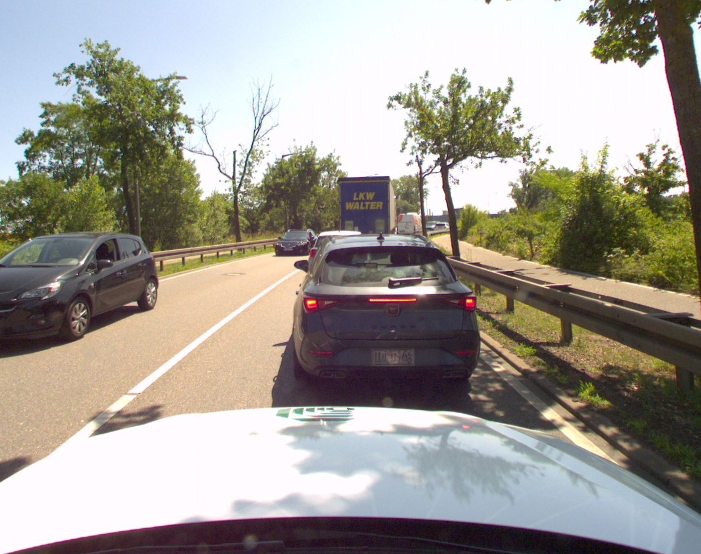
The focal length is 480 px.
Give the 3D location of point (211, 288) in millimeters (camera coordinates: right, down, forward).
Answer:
(-3603, 279, 12203)

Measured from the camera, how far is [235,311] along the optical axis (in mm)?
8894

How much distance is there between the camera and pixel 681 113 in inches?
178

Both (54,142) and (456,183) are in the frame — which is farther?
(54,142)

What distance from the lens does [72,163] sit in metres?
36.7

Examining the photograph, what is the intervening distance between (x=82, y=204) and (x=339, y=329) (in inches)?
995

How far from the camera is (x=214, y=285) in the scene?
12943 mm

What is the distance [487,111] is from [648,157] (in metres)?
8.65

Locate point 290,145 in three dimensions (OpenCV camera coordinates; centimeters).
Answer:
(-520, -1094, 3952)

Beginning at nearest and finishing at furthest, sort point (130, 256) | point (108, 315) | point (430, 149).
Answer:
point (108, 315)
point (130, 256)
point (430, 149)

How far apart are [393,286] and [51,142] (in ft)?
143

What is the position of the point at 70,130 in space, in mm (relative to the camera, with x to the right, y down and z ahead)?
(-24865, -12692, 39541)

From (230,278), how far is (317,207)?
138 ft

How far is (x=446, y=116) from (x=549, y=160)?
12.3 ft

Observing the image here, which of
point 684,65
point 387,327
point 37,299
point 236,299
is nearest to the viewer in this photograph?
point 387,327

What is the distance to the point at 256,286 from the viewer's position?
41.6 ft

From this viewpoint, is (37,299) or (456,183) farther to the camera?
(456,183)

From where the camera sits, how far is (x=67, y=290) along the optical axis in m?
6.72

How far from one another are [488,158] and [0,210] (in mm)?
30731

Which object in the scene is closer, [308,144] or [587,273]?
[587,273]

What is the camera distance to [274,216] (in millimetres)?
52432

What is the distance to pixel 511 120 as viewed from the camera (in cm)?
1627

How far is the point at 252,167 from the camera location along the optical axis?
1095 inches
